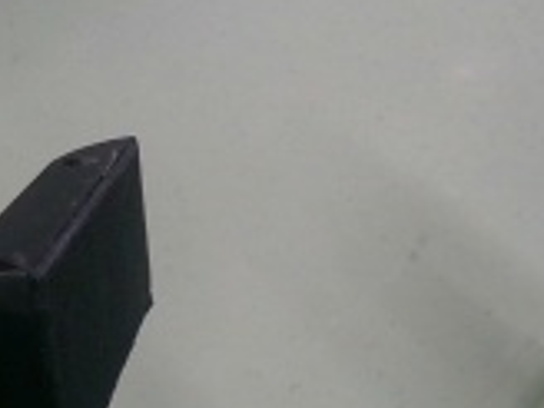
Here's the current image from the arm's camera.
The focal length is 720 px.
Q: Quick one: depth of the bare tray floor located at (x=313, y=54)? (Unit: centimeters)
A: about 20.1 cm
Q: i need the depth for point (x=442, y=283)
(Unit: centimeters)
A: about 15.2 cm
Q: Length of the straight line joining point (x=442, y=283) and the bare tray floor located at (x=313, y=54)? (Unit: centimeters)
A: about 8.0 cm
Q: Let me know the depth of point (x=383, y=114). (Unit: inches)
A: about 7.1 in
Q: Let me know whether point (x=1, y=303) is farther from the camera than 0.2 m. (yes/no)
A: no
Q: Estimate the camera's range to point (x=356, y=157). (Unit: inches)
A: about 7.0 in
